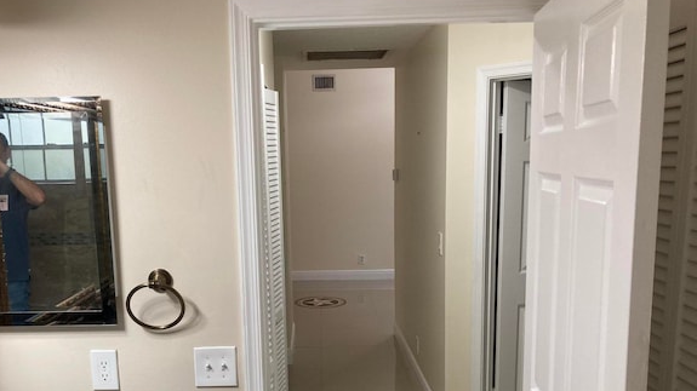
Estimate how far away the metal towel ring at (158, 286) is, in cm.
166.6
